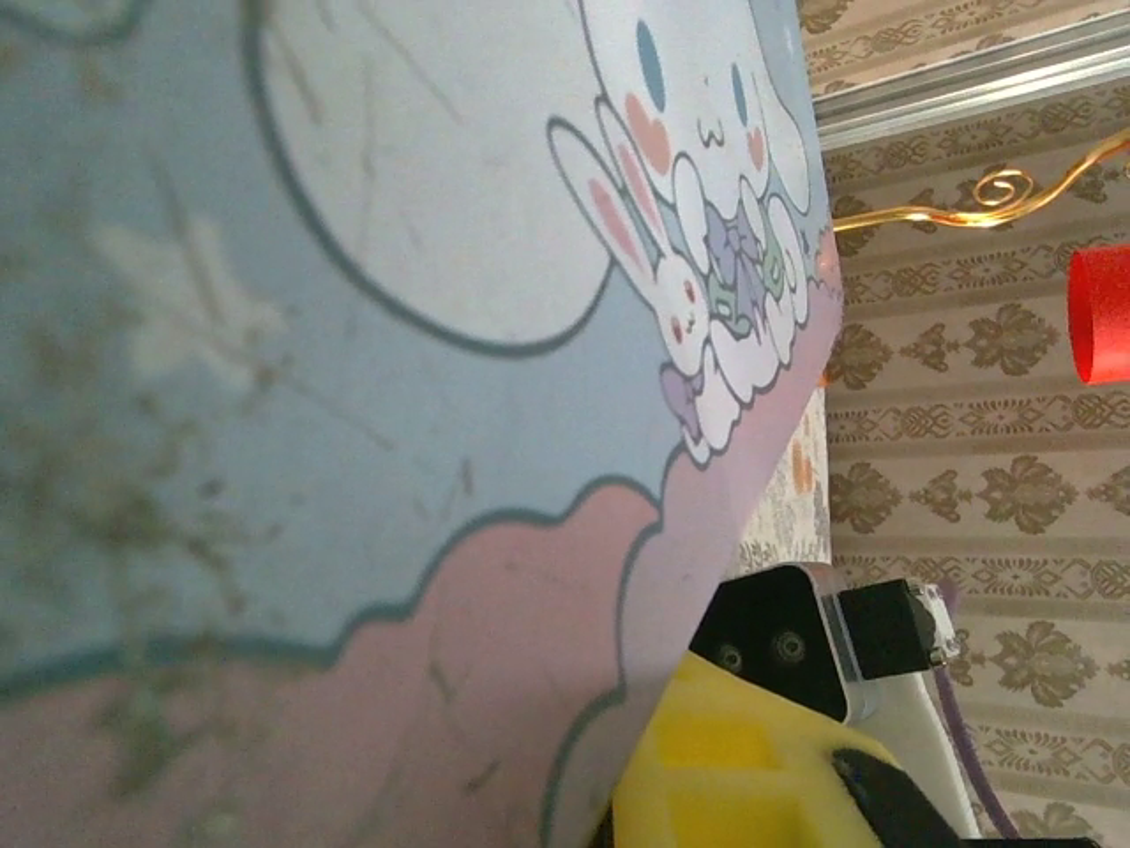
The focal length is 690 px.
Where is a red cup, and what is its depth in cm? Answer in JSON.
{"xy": [1100, 269], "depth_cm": 39.8}
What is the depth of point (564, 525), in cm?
6.1
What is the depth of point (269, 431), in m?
0.043
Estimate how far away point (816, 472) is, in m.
0.571
